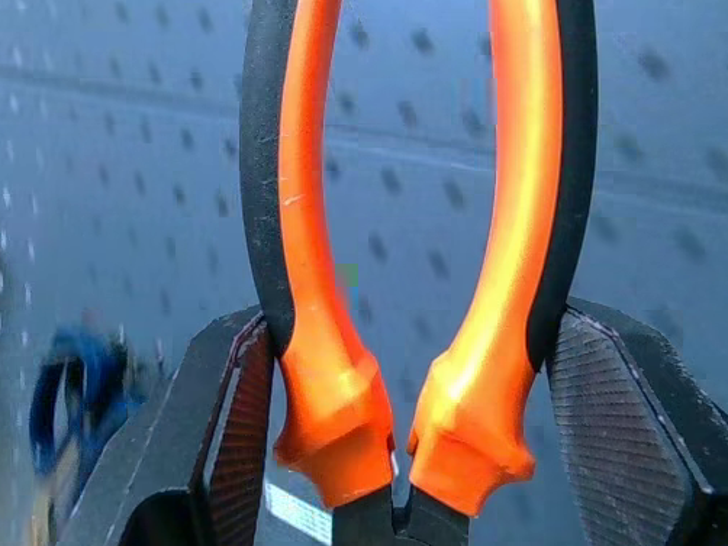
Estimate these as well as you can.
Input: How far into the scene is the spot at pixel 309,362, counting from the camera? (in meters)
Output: 0.086 meters
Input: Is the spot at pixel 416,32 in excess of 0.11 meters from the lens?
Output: Yes
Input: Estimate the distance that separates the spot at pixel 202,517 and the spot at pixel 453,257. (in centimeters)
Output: 15.7 centimeters
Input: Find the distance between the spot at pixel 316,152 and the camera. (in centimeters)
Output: 8.7 centimeters
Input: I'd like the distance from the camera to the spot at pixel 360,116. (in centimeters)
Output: 21.8 centimeters
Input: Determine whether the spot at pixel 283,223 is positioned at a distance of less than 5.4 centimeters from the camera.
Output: No
